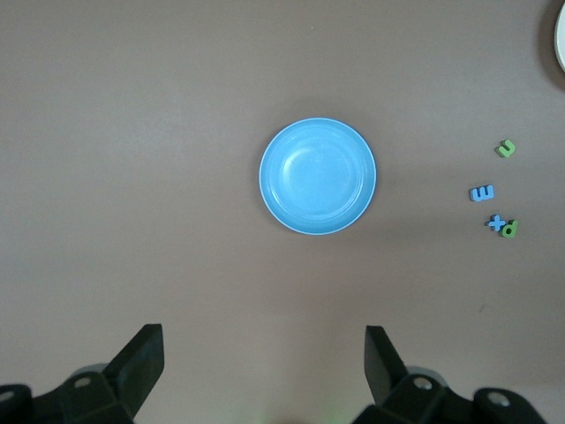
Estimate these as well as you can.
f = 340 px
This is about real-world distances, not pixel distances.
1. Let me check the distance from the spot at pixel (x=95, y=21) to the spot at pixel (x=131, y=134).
0.191 m.
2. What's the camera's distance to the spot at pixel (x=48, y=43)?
0.575 m.
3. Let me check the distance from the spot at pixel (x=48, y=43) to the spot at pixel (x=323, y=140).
0.495 m.
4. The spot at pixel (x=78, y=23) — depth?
0.568 m.
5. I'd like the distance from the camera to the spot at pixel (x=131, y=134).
0.600 m.
